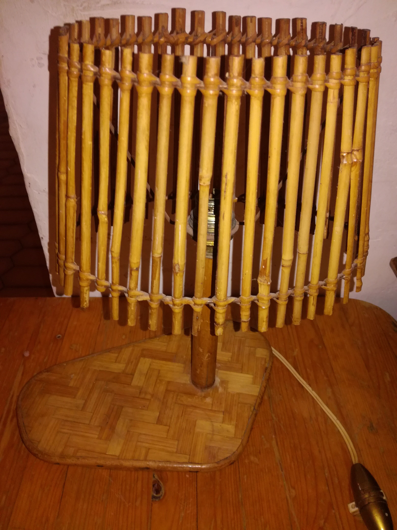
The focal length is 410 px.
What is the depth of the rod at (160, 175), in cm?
29.2
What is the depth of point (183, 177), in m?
0.287
